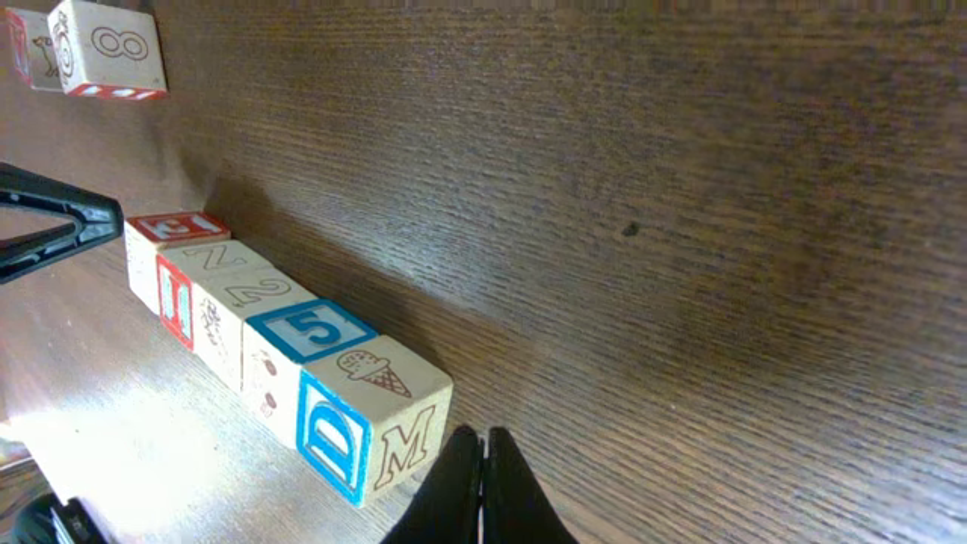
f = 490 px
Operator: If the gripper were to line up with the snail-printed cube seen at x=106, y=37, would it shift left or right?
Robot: left
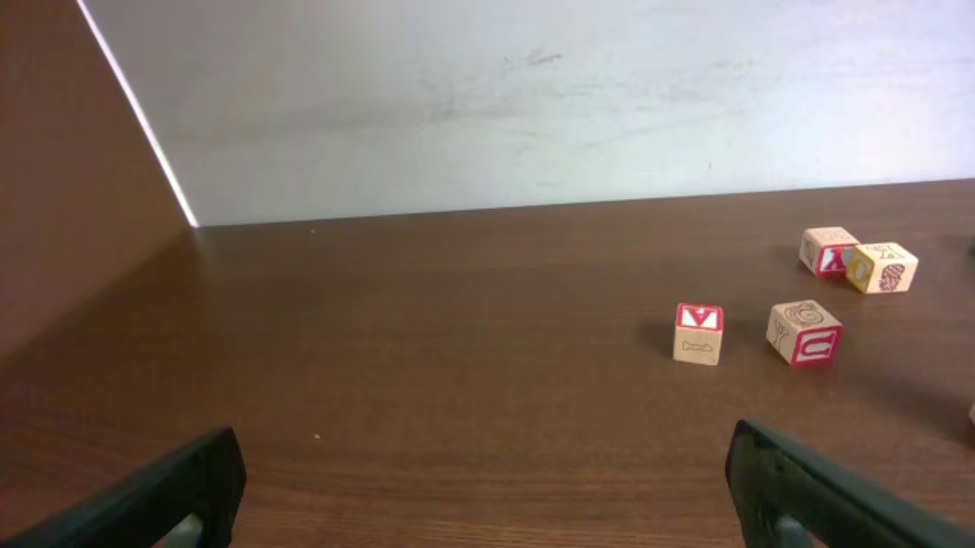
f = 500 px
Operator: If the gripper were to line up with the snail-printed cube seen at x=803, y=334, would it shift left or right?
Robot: right
